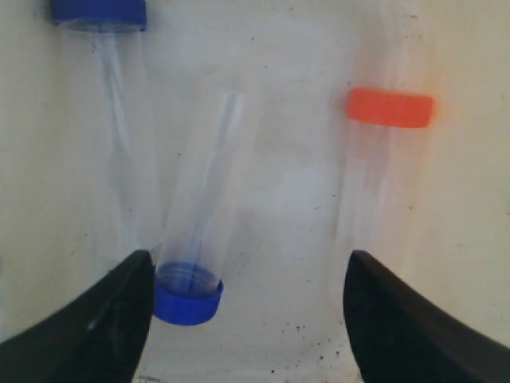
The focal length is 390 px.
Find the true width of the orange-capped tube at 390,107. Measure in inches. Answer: About 0.6 inches.
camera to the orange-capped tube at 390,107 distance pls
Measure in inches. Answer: The camera is 6.5 inches from the orange-capped tube at 390,107.
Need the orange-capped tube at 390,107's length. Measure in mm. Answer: Looks like 37 millimetres.
